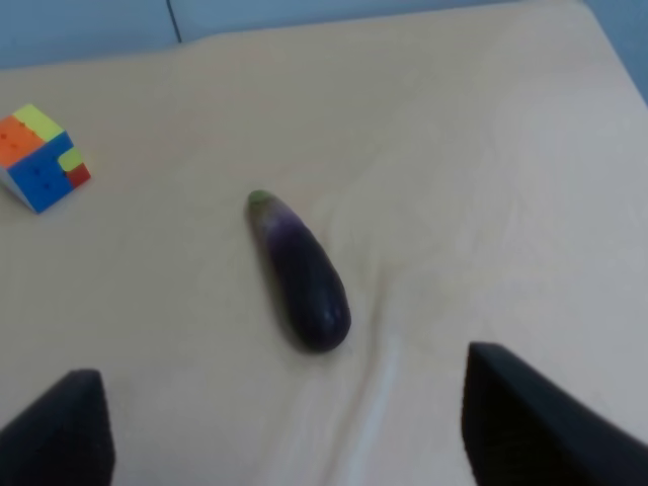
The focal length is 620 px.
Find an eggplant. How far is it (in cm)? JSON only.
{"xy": [311, 293], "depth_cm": 41.4}
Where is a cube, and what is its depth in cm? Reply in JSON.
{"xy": [42, 164], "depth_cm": 49.1}
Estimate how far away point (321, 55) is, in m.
0.61
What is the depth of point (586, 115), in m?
0.54
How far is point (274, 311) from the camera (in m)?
0.44
